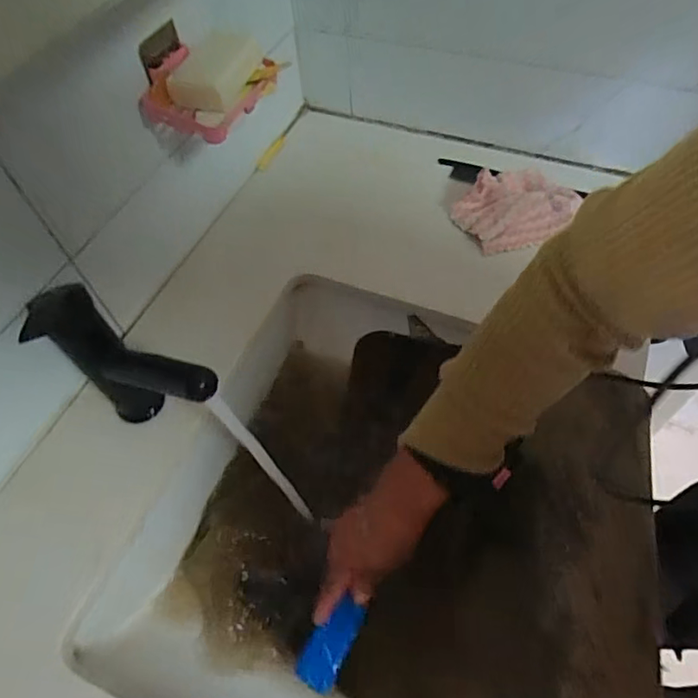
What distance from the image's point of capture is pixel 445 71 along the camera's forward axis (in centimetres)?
66.5

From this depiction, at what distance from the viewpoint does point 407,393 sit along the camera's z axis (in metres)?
0.636

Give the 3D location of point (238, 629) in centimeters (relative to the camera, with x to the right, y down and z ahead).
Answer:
(-10.5, 26.6, 50.7)

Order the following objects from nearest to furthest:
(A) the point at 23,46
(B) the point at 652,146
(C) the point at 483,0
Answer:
(A) the point at 23,46 → (C) the point at 483,0 → (B) the point at 652,146

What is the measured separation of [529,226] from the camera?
640mm

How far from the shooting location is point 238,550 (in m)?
0.548

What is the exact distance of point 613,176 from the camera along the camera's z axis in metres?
0.686

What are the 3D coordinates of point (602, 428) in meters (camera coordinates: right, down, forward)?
(0.228, 0.072, 0.475)

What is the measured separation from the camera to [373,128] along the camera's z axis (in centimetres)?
76.1

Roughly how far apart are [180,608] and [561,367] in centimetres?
43.7

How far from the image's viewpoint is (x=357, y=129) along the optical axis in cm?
76.2

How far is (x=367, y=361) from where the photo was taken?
64.3cm

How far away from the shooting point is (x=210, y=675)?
0.469 metres

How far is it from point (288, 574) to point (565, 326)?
1.209 ft

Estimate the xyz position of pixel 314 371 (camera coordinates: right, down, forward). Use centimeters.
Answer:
(-4.2, 2.8, 64.1)

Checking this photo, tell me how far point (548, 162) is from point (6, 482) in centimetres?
72.3

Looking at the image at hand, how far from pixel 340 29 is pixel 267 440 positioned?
0.529m

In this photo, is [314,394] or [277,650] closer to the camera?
[277,650]

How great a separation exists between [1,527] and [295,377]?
0.321 metres

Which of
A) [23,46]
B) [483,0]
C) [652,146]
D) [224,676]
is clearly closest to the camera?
[23,46]

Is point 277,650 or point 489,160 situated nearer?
point 277,650

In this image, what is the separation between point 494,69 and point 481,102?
5.3cm

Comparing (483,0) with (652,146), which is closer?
(483,0)
